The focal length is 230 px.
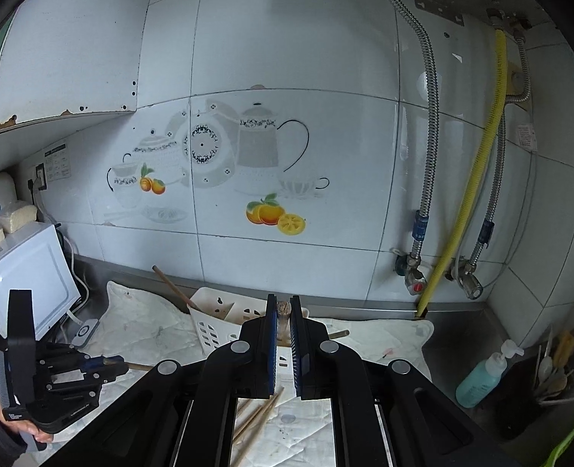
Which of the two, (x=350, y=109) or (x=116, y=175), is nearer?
(x=350, y=109)

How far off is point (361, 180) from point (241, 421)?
1.417ft

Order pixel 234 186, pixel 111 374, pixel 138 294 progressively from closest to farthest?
pixel 111 374 → pixel 234 186 → pixel 138 294

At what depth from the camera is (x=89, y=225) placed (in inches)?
17.89

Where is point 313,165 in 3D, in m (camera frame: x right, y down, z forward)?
(0.040, -0.102, 0.344)

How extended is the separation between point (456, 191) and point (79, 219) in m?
0.86

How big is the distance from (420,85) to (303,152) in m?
0.22

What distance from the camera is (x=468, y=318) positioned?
38.4cm

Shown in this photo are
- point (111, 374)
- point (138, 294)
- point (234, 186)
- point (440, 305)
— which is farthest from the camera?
point (138, 294)

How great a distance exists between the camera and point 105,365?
171mm

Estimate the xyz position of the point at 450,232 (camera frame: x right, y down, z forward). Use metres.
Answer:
(0.295, -0.004, 0.348)

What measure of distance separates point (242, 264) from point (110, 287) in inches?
15.29

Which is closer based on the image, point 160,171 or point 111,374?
point 111,374

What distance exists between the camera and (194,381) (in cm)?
6.5

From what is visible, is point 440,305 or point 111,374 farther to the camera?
point 440,305

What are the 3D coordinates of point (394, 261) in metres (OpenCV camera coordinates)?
(0.193, 0.048, 0.387)

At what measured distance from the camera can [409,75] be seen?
0.858ft

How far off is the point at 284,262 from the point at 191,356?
27.3 cm

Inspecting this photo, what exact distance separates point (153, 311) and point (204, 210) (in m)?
0.29

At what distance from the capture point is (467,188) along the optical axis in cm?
26.6

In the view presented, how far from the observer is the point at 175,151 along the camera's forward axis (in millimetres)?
358

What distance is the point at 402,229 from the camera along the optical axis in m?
0.36

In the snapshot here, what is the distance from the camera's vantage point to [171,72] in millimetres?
298
